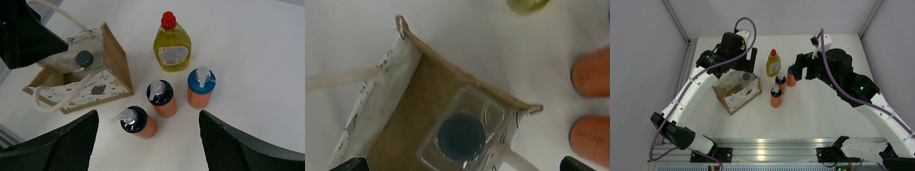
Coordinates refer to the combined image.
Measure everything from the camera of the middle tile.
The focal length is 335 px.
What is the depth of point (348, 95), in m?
0.424
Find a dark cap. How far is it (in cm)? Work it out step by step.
Location: (459, 137)
Edge pixels: (446, 155), (477, 119)
Apparent size = √((477 − 446)² + (155 − 119)²) = 48 px
Physical size ≈ 3.5 cm
Depth = focal length × physical size ÷ apparent size = 335 × 3.5 ÷ 48 = 24.4 cm
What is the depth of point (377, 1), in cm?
41.7
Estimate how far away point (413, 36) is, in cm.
26.4
